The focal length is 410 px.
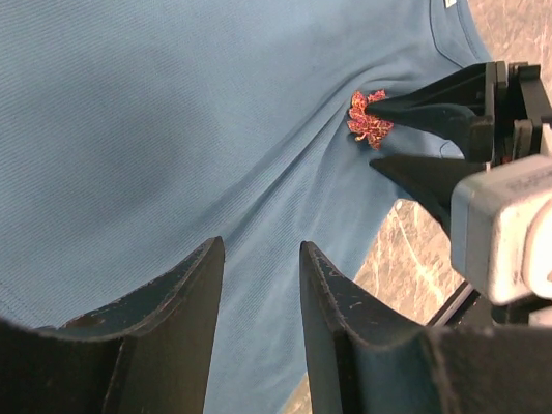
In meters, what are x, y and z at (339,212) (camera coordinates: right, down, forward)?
(0.048, 0.004, 0.306)

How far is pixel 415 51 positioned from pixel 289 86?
131 mm

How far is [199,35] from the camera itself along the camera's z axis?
22.5 centimetres

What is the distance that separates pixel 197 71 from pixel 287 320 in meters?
0.176

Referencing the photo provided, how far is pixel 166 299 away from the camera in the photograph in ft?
0.292

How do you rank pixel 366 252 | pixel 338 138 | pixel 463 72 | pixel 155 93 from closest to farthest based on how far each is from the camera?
pixel 155 93
pixel 463 72
pixel 338 138
pixel 366 252

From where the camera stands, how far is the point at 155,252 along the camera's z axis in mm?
228

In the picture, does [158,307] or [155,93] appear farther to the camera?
[155,93]

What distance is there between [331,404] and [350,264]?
0.854 ft

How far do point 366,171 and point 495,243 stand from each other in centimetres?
19.0

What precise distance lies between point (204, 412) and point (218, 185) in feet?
0.488

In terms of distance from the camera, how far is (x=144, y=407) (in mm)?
66

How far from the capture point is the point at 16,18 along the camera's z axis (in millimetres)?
177

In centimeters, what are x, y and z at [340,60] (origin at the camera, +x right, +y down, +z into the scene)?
(4.6, -10.4, 28.6)

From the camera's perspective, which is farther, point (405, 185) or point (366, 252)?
point (366, 252)

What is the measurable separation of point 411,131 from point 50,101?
254mm

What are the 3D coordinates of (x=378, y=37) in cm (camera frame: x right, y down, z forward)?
(7.8, -12.8, 30.3)

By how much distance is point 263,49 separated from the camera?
0.250 m

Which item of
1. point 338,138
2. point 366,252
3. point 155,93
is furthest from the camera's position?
point 366,252

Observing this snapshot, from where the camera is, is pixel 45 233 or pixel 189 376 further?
pixel 45 233

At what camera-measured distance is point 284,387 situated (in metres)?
0.299

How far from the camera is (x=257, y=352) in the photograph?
0.915ft

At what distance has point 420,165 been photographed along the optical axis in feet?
0.898
